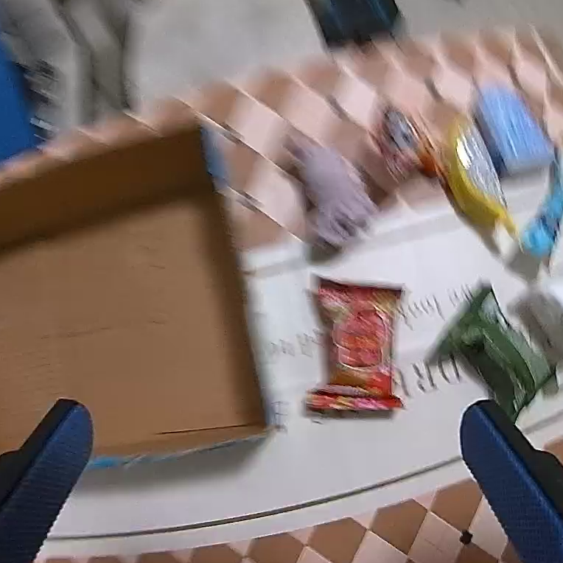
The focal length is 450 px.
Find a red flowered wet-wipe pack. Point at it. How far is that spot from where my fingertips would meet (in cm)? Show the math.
Where the fingertips would meet: pixel (274, 385), depth ~ 13.1 cm
Red flowered wet-wipe pack: pixel (359, 317), depth ~ 41.4 cm
Ahead = object depth - fingertip depth = 41.4 - 13.1 = 28.3 cm
Right of the fingertips ~ 7.9 cm
Down from the fingertips ~ 1.1 cm
Straight-line distance = sqrt(ahead**2 + right**2 + down**2) = sqrt(28.3**2 + 7.9**2 + 1.1**2) = 29.4 cm
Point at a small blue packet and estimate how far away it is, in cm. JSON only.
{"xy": [519, 147], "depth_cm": 42.3}
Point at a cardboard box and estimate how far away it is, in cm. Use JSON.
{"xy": [93, 280], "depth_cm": 45.4}
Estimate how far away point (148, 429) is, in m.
0.410
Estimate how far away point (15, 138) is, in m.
0.803
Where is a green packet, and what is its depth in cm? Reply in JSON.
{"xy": [477, 337], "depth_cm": 39.7}
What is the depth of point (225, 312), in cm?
43.4
